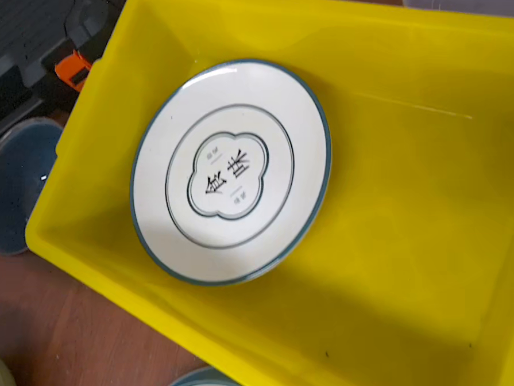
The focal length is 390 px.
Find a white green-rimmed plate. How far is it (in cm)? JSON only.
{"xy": [233, 156], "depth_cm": 36.9}
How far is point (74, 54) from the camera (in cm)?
41.7
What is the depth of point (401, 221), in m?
0.310
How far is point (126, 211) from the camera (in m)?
0.406
